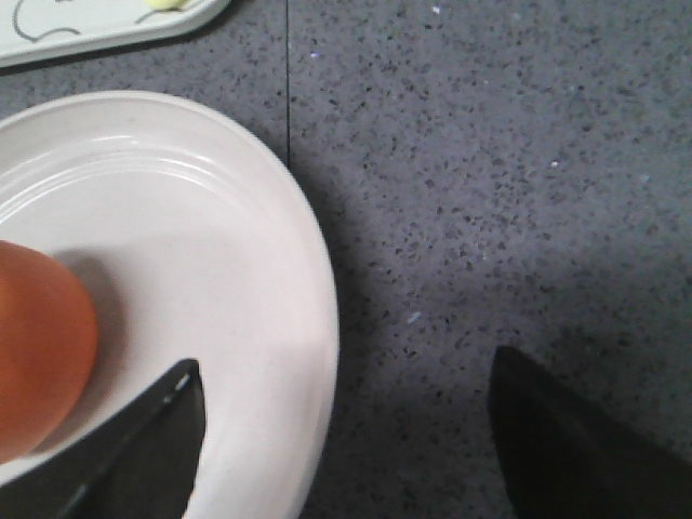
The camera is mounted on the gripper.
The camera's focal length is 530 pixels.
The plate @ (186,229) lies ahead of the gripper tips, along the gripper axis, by 8.7 centimeters.
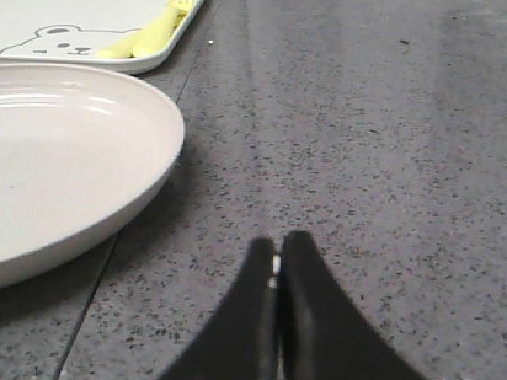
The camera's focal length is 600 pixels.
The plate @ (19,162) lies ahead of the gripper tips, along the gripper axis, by 18.2 centimeters.
